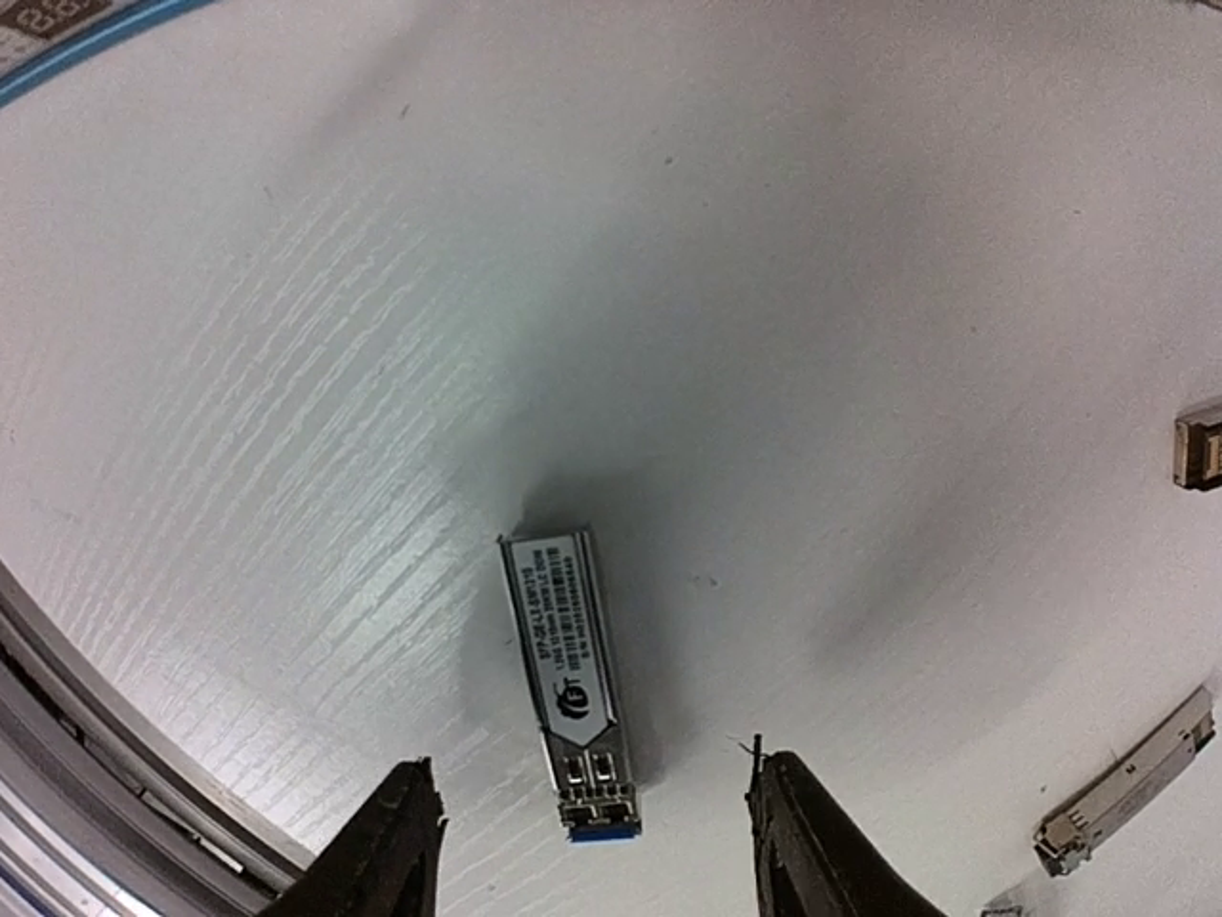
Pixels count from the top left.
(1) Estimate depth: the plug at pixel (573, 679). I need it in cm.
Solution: 9.7 centimeters
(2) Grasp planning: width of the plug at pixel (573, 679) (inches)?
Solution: 0.5 inches
